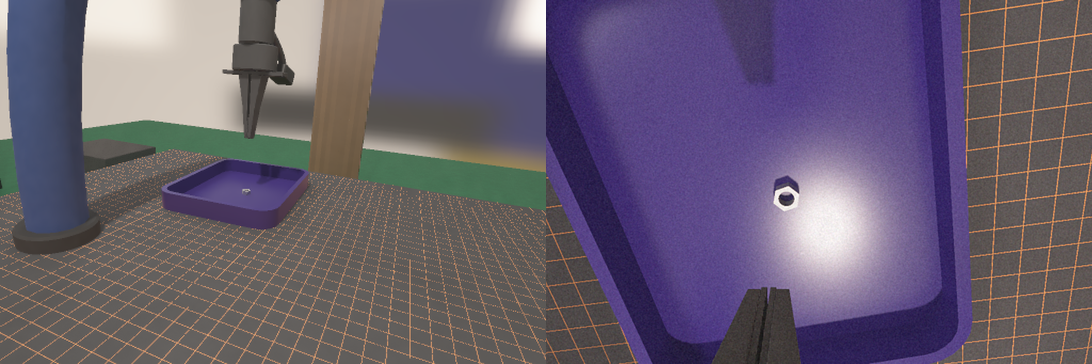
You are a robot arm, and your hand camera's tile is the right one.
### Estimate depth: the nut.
0.204 meters

